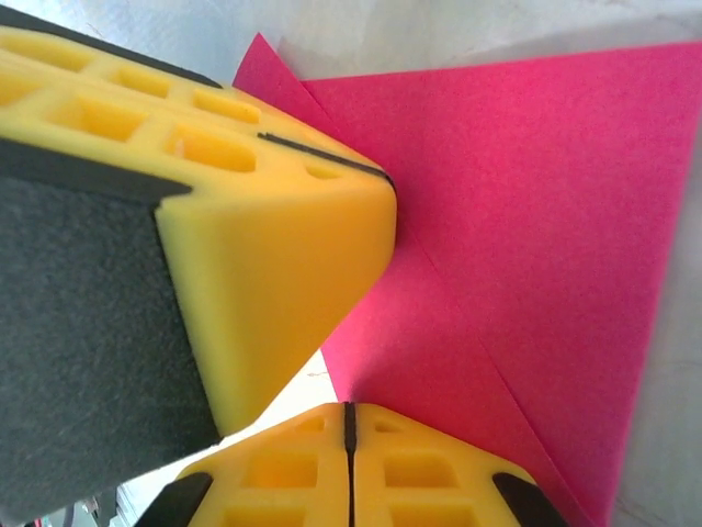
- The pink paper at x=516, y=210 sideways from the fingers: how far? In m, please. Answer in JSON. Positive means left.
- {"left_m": -0.02}
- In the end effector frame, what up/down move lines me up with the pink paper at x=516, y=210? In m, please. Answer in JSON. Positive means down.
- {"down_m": -0.05}
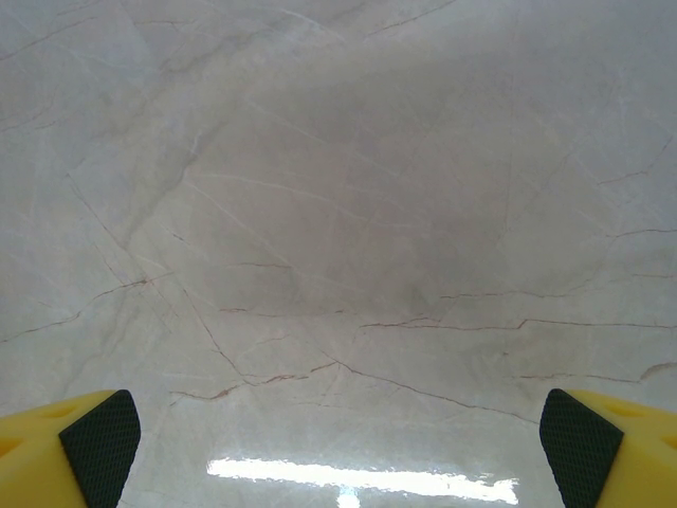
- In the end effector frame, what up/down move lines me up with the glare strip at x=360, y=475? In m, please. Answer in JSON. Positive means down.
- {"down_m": 0.06}
